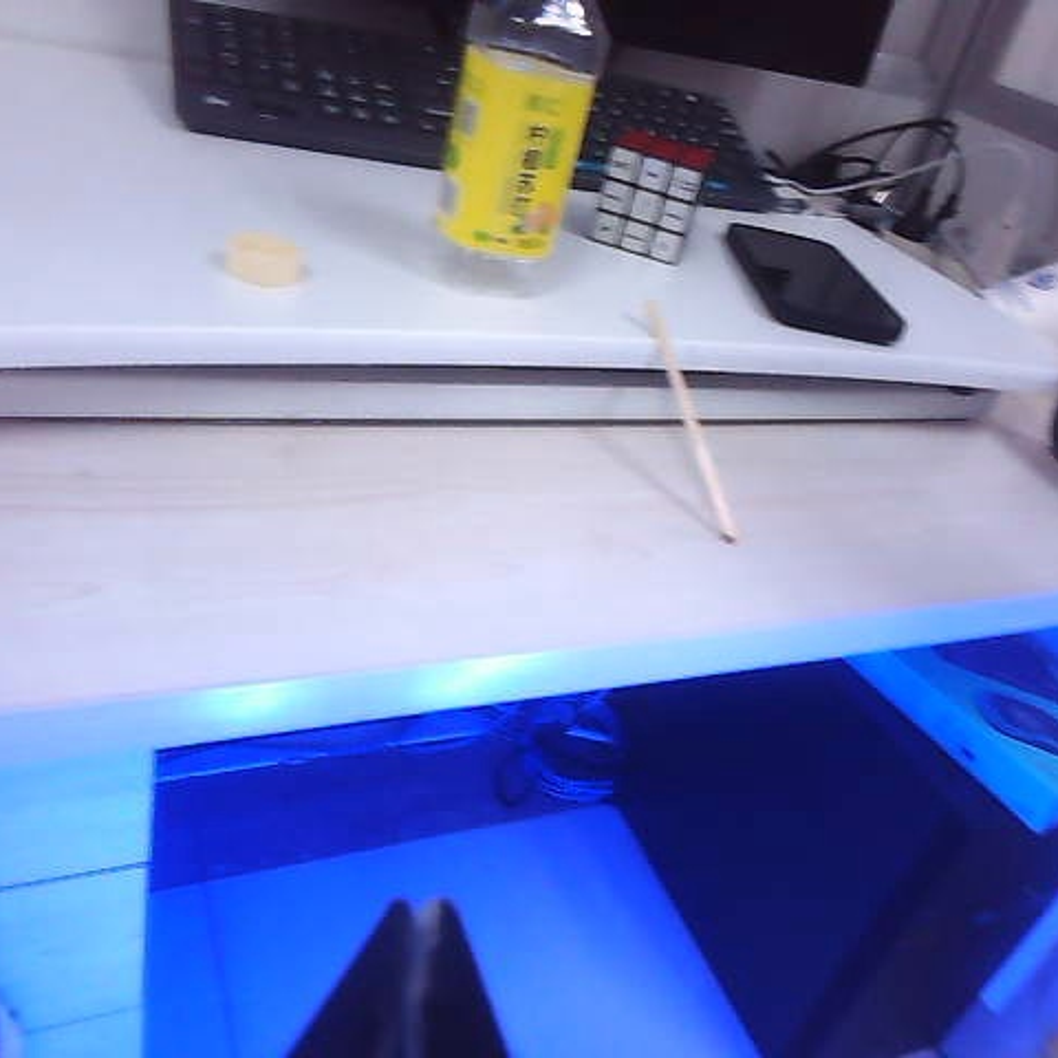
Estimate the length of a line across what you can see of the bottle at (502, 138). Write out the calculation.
Real span ≈ 6.3 cm
Endpoints: (451, 129), (579, 152)
Span in the image = √((579 - 451)² + (152 - 129)²) = 130 px
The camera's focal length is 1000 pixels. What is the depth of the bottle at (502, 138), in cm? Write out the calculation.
Distance = focal length · real span / span in the image = 1000 · 6.3 / 130 = 48.5 cm
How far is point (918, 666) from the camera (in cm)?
89.0
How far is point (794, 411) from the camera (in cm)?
59.7
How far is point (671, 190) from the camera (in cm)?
60.3
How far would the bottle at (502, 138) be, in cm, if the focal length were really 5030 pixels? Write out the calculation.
Distance = focal length · real span / span in the image = 5030 · 6.3 / 130 = 243.8 cm
